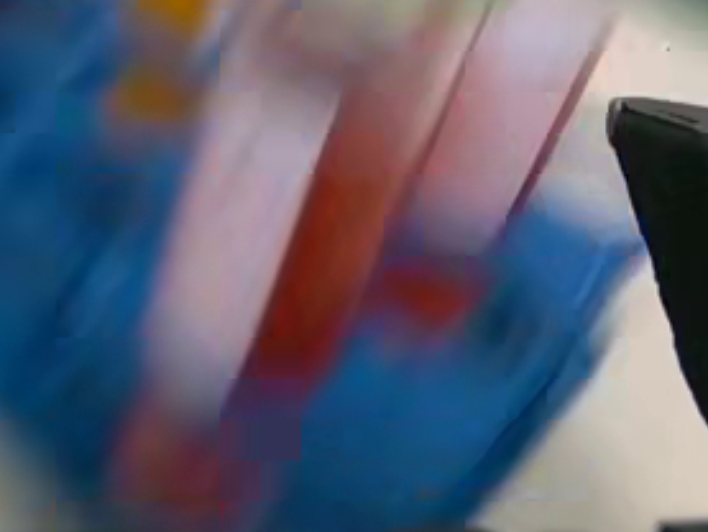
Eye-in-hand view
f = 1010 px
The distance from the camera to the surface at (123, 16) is 0.234 m.
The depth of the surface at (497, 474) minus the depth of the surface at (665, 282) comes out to 0.091 m.
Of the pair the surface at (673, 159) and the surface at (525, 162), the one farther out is the surface at (525, 162).
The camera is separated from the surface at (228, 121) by 0.113 m.
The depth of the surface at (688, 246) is 0.095 m.
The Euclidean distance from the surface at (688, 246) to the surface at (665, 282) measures 0.006 m.
